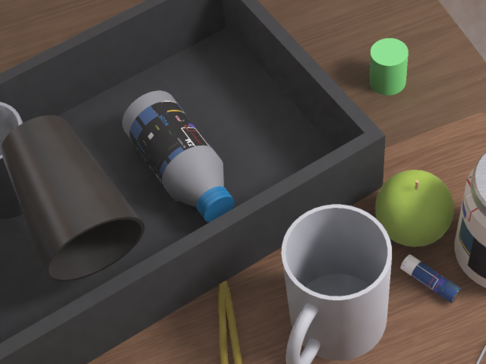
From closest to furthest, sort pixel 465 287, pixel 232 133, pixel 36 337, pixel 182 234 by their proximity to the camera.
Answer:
pixel 36 337, pixel 465 287, pixel 182 234, pixel 232 133

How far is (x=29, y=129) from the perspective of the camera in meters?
0.665

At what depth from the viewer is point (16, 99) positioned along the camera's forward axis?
793 millimetres

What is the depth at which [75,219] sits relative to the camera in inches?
24.42

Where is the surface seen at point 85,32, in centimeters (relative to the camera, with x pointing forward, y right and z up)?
(79.5, -14.6, 13.8)

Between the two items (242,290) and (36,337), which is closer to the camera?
(36,337)

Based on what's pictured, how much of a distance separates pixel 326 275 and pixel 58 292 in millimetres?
226

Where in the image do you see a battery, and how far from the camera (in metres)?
[430,278], 0.685 metres

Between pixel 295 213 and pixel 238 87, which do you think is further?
pixel 238 87

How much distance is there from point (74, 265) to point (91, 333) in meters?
0.057

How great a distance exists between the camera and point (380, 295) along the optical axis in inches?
23.78

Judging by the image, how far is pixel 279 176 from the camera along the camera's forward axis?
76.9cm

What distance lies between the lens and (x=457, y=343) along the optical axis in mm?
666

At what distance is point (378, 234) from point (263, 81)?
266 mm

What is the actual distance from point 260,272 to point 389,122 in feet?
0.634

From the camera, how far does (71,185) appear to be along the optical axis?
636 millimetres

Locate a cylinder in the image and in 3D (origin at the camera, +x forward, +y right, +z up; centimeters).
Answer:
(388,66), at (77.9, 13.2, 10.5)

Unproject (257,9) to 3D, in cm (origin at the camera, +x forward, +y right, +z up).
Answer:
(78.8, 1.4, 15.9)

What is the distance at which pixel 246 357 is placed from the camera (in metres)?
0.678
